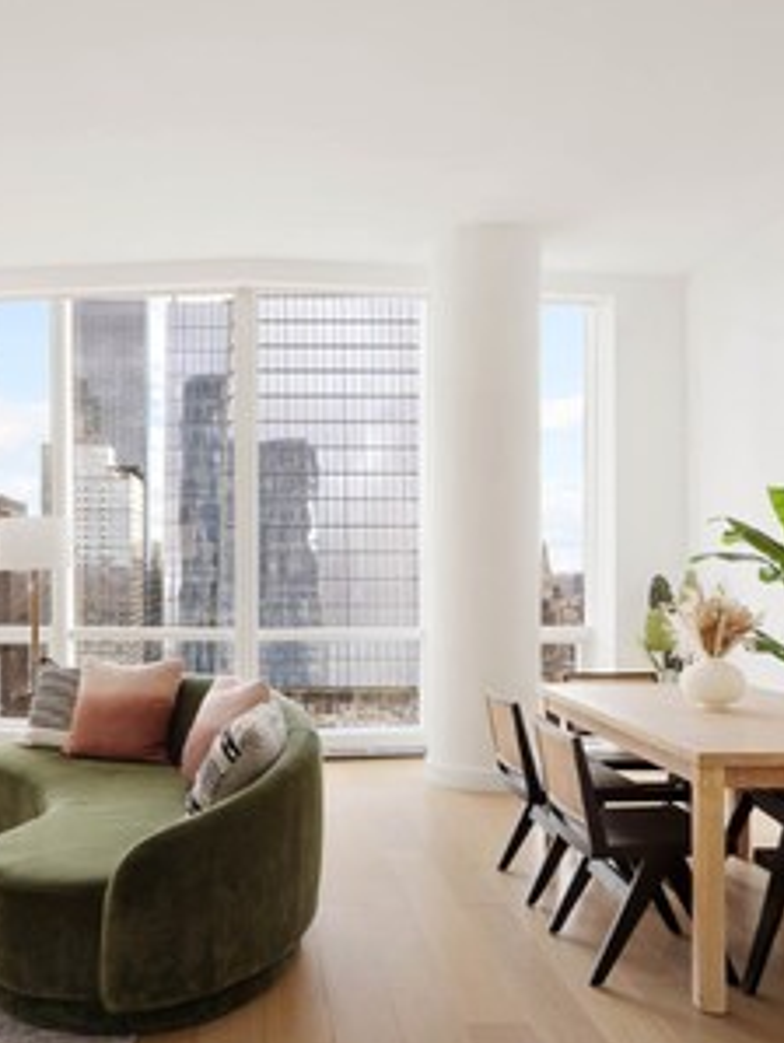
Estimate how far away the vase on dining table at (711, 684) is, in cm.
359.6
